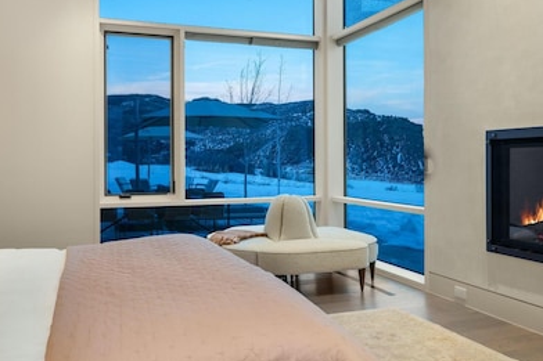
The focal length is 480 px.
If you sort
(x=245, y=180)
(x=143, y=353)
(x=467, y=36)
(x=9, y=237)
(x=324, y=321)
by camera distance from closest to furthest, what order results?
(x=143, y=353) < (x=324, y=321) < (x=467, y=36) < (x=9, y=237) < (x=245, y=180)

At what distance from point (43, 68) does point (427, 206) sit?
374cm

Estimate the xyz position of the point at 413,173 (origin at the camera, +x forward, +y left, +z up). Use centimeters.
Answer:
(474, -135, 7)

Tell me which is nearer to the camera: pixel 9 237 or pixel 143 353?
pixel 143 353

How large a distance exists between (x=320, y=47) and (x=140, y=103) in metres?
2.21

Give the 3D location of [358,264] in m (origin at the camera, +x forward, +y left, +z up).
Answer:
(4.06, -0.70, -0.69)

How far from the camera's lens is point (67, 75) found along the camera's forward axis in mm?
4514

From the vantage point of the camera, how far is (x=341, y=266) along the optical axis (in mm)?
3988

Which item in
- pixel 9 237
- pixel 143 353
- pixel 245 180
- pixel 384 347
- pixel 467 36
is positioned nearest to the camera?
pixel 143 353

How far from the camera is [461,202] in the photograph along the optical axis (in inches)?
150

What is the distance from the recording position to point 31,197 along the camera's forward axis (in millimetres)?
4434

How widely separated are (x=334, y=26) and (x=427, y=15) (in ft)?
5.40

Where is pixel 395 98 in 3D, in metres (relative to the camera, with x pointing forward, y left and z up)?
(4.97, -1.25, 0.84)

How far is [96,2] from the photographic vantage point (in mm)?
4574

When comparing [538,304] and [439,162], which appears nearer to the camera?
[538,304]

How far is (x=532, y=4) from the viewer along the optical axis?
318 cm

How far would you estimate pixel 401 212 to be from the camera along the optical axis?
15.9ft

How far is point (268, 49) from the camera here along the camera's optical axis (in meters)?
5.55

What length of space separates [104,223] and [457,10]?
381 centimetres

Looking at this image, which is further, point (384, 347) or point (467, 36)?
point (467, 36)

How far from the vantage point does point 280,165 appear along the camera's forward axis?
5.67 meters

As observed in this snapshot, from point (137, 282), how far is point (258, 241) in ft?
7.28

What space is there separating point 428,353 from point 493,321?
90 cm
